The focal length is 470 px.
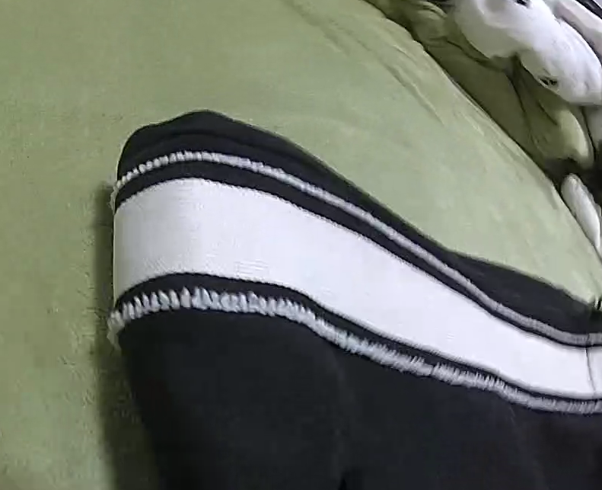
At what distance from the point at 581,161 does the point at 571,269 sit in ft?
1.208

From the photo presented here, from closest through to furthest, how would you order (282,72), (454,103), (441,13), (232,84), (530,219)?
(232,84) → (282,72) → (530,219) → (454,103) → (441,13)

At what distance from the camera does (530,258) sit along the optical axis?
35.1cm

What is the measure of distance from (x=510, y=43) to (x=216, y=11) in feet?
1.613

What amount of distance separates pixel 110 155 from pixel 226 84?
3.28 inches

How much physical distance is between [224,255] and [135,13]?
0.163 meters

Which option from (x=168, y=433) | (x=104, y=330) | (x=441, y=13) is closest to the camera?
(x=168, y=433)

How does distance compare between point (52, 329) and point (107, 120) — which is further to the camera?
point (107, 120)

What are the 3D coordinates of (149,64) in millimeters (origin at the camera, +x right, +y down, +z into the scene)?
(-57, -74, 169)

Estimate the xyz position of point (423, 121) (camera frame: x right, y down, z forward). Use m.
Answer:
(0.096, -0.102, 0.358)

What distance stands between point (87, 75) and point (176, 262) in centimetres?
9.7

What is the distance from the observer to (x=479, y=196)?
0.339 meters

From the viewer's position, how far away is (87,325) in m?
0.092

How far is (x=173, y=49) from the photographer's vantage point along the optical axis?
7.42 inches

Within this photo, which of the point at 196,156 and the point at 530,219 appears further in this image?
the point at 530,219

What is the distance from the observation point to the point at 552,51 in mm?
558

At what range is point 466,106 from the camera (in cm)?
56.5

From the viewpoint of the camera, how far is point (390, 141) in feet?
0.905

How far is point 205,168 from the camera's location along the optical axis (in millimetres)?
104

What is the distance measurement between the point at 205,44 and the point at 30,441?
193 mm

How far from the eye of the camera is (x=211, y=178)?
0.338ft

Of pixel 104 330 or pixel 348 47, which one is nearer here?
pixel 104 330

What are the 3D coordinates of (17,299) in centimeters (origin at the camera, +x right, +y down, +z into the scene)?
(-5.8, 0.8, 8.4)
